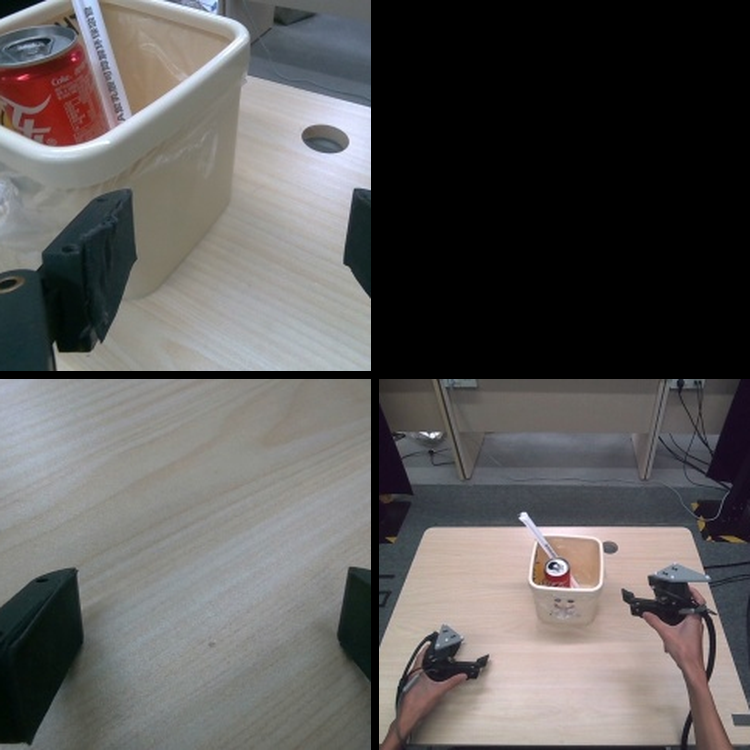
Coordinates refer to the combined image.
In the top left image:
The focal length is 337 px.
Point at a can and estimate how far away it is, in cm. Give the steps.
Position in the image: (48, 93)
Edges: (1, 102), (90, 72)
Apparent size = √((90 − 1)² + (102 − 72)²) = 94 px
Real size ≈ 5.1 cm
Depth = focal length × real size ÷ apparent size = 337 × 5.1 ÷ 94 = 18.3 cm
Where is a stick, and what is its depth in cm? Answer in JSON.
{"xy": [102, 62], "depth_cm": 24.7}
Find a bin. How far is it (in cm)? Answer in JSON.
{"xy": [192, 186], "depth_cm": 21.6}
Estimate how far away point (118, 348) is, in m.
0.22
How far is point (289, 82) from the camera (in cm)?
163.8
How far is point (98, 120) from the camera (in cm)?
22.1
